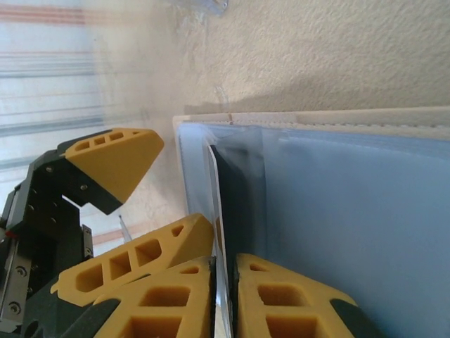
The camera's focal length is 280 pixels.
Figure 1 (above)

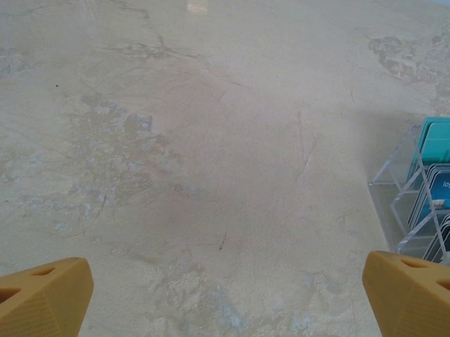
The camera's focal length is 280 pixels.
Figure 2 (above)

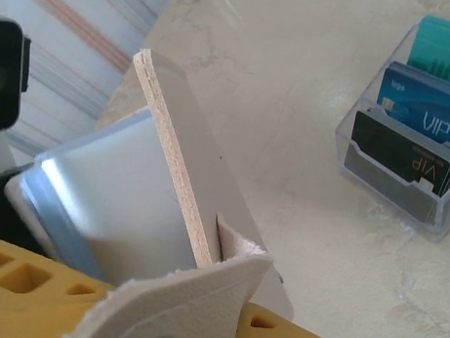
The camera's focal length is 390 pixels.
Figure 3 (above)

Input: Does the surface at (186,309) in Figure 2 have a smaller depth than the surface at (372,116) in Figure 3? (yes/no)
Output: yes
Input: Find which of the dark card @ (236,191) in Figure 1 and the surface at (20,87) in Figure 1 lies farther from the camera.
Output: the surface at (20,87) in Figure 1
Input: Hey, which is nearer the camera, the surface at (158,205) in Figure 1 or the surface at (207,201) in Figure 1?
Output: the surface at (207,201) in Figure 1
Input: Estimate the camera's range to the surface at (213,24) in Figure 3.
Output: 59.0 centimeters
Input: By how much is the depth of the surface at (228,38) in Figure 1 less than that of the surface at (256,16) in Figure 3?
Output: 42.6 centimeters
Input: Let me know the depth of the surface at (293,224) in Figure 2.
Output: 23.2 centimeters
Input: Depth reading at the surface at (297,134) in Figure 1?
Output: 8.0 centimeters
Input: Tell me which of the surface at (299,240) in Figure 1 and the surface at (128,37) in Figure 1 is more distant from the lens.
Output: the surface at (128,37) in Figure 1
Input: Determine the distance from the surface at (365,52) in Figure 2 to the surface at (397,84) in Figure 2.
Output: 5.8 centimeters
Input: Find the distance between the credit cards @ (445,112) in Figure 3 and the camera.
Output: 26.4 centimeters
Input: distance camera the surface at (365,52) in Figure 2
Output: 34.7 centimeters
